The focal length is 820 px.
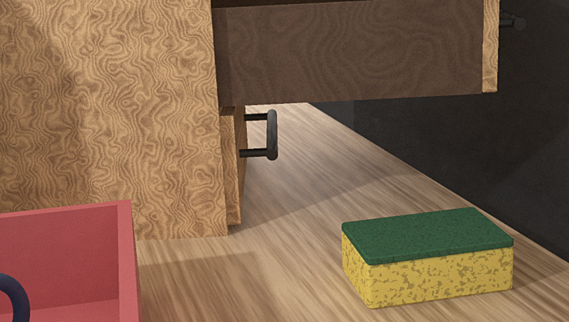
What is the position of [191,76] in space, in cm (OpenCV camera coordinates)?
(-7.6, -6.9, 66.4)

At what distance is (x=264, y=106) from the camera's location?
3.806 feet

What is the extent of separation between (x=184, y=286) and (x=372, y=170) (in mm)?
307

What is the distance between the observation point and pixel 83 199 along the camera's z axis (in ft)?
2.278

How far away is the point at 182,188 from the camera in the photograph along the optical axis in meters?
0.693

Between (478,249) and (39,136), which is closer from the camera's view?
(478,249)

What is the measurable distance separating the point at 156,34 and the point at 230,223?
175mm

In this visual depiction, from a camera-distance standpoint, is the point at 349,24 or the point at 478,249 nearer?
the point at 478,249

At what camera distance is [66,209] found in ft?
1.870

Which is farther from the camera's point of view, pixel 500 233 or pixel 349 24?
pixel 349 24

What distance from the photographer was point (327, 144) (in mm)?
962

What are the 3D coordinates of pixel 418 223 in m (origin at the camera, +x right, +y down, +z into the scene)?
(0.099, 0.047, 0.607)

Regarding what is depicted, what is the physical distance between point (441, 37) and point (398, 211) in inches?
6.56

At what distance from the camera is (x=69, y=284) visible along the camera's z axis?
58.4cm

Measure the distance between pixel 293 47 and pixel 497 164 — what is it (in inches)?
12.49

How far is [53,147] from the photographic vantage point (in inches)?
26.78

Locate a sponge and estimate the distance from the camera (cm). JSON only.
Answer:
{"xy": [426, 257], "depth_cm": 56.1}

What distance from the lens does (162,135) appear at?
67.9 cm
